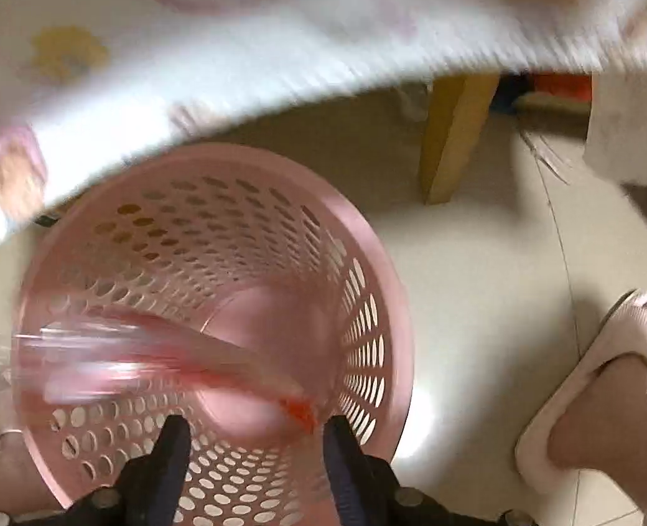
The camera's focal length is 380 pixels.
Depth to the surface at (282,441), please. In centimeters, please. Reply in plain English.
From where the picture was taken, the surface at (282,441) is about 34.5 centimeters away.
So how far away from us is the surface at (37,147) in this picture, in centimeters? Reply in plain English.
The estimated depth of the surface at (37,147) from the camera is 6.6 centimeters.
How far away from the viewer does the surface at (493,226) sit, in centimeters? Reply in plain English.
The surface at (493,226) appears at a camera distance of 39.5 centimeters.
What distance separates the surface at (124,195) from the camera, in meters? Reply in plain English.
The surface at (124,195) appears at a camera distance of 0.213 meters.
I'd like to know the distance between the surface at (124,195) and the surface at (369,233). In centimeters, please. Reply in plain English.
The distance from the surface at (124,195) to the surface at (369,233) is 15.0 centimeters.
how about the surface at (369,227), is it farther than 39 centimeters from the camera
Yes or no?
No
